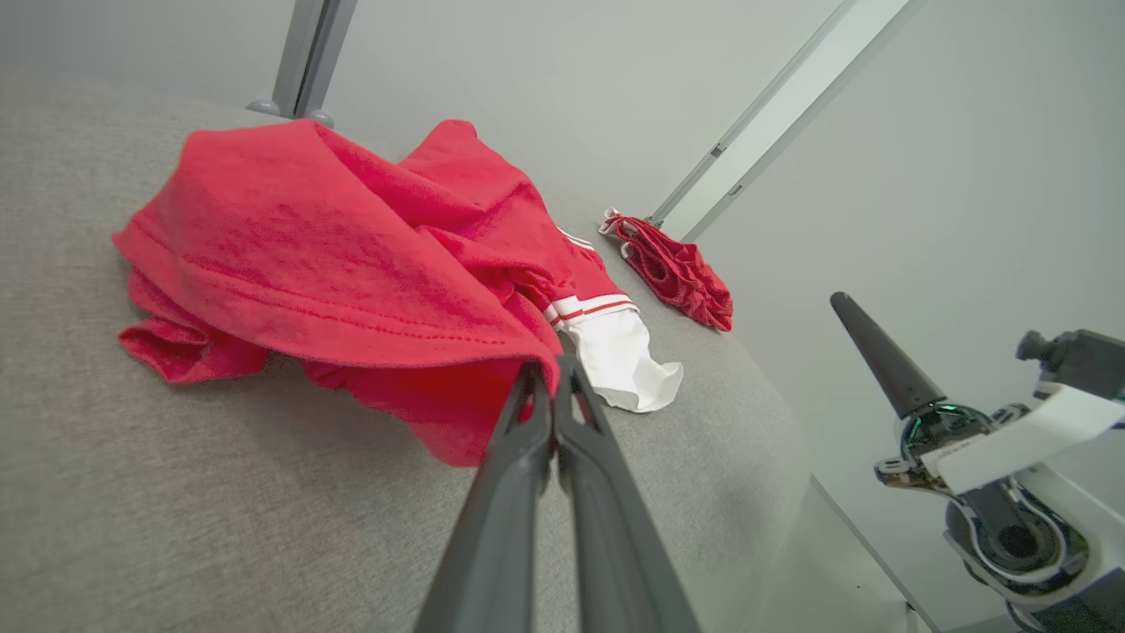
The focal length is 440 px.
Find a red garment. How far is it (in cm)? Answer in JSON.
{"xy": [673, 269], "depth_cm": 46.5}
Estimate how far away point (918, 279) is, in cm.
95.5
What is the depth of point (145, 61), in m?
0.443
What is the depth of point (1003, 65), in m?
0.794
